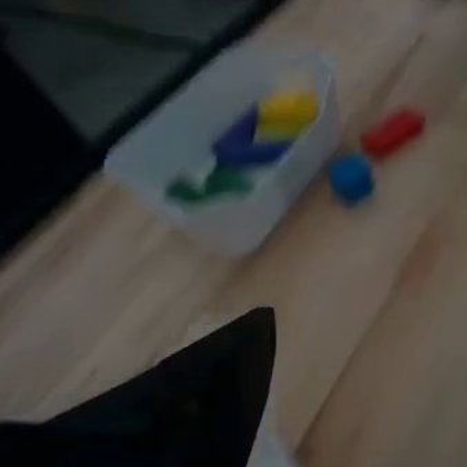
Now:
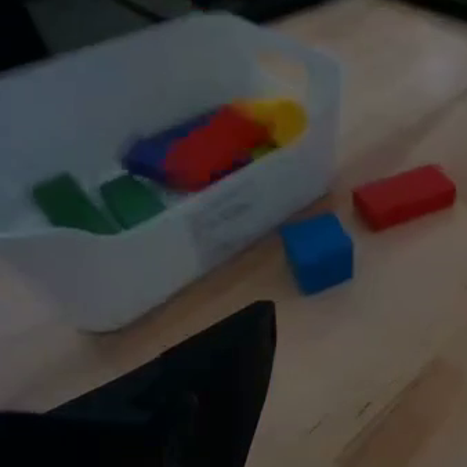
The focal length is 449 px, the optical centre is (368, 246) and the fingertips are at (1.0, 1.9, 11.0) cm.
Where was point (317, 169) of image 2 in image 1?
[334, 130]
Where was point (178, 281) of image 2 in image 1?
[276, 218]
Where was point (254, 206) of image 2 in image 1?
[305, 163]
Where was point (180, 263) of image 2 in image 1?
[275, 207]
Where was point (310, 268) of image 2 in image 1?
[348, 191]
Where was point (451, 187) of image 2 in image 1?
[420, 119]
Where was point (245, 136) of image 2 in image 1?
[282, 122]
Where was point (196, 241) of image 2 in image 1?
[282, 192]
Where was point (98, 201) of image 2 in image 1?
[204, 184]
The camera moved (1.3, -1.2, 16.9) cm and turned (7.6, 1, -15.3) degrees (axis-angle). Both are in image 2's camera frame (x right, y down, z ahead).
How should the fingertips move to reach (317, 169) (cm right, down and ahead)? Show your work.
Match in image 1: (334, 130)
Lens distortion: small
Without the rotation = (334, 130) rotated by (-7.6, -1, 15.3) degrees = (350, 185)
Parallax in x = 350 - 317 = 33 px
Pixels from centre = 350 - 368 = -18 px
Depth = (focal length · move right - pixels from centre · move ahead) / parallax = (449 · 1.3 - (-18) · 16.9) / 33 = (583.7 - (-304.2)) / 33 = 887.9 / 33 = 26.9 cm
Right of the camera = (x - centre x) · depth / focal length = (317 - 368) · 26.9 / 449 = -3.1 cm
Down from the camera = (y - centre y) · depth / focal length = (169 - 246) · 26.9 / 449 = -4.6 cm
From the fingertips = (right, down, depth) - fingertips = (-3.1, -4.6, 26.9) - (1.0, 1.9, 11.0) = (-4.1, -6.5, 15.9) cm
Between the fingers? no
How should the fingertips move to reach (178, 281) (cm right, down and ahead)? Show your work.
Match in image 1: (276, 218)
Lens distortion: small
Without the rotation = (276, 218) rotated by (-7.6, -1, 15.3) degrees = (271, 253)
Parallax in x = 271 - 178 = 93 px
Pixels from centre = 271 - 368 = -97 px
Depth = (focal length · move right - pixels from centre · move ahead) / parallax = (449 · 1.3 - (-97) · 16.9) / 93 = (583.7 - (-1639.3)) / 93 = 2223 / 93 = 23.9 cm
Right of the camera = (x - centre x) · depth / focal length = (178 - 368) · 23.9 / 449 = -10.1 cm
Down from the camera = (y - centre y) · depth / focal length = (281 - 246) · 23.9 / 449 = 1.9 cm
From the fingertips = (right, down, depth) - fingertips = (-10.1, 1.9, 23.9) - (1.0, 1.9, 11.0) = (-11.1, 0.0, 12.9) cm
Between the fingers? no
